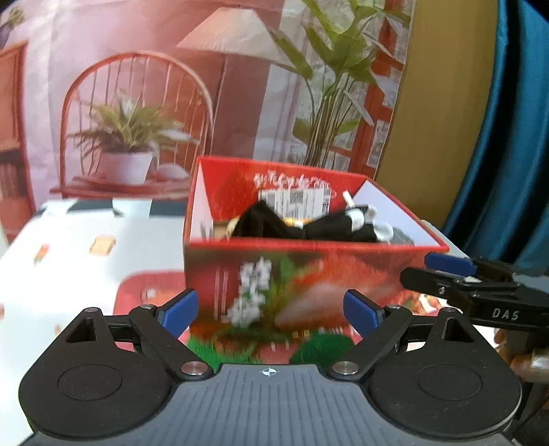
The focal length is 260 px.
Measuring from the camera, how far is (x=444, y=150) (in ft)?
2.035

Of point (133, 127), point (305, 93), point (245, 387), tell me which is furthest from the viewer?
point (305, 93)

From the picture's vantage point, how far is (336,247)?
0.219 meters

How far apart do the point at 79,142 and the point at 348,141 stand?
0.722 meters

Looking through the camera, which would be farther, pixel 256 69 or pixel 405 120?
pixel 405 120

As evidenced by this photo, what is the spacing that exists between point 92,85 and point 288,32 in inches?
18.86

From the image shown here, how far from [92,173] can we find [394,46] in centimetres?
89.4

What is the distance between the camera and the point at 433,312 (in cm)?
33.9

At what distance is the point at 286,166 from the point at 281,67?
31.1 centimetres

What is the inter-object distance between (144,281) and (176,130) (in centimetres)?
39.3

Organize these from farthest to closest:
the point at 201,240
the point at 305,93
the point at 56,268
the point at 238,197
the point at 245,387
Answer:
the point at 305,93
the point at 238,197
the point at 56,268
the point at 201,240
the point at 245,387

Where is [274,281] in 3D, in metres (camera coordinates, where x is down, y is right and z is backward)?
(0.045, 0.004, -0.226)

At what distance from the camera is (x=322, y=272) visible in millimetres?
232

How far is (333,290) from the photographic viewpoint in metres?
0.250

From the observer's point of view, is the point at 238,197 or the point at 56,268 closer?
the point at 56,268

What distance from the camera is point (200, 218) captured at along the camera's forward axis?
280mm

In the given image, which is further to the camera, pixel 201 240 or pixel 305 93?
pixel 305 93

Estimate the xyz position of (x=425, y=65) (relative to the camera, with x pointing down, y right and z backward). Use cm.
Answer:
(-48.9, 45.9, -53.2)

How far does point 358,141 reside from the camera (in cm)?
67.4

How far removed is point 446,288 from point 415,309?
7.28 inches

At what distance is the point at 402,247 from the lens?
9.51 inches

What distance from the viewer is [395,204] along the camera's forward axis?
367 millimetres

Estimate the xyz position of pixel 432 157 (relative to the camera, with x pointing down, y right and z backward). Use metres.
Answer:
(-0.227, 0.498, -0.650)
